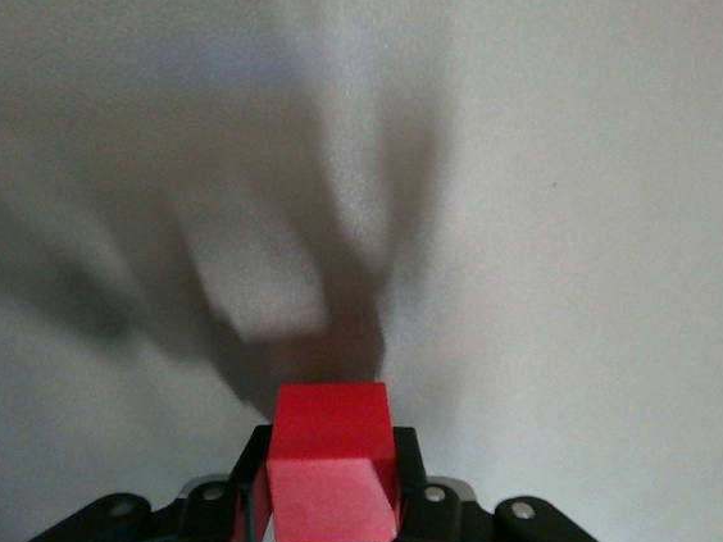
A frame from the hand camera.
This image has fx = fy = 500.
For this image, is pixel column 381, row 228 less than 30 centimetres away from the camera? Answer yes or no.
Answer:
yes
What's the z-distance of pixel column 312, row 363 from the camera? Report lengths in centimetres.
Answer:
approx. 16.6 centimetres
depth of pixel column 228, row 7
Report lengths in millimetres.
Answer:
approx. 105 millimetres
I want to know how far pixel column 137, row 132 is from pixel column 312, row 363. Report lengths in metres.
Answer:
approx. 0.088 metres
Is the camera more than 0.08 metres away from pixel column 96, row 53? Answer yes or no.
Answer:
yes
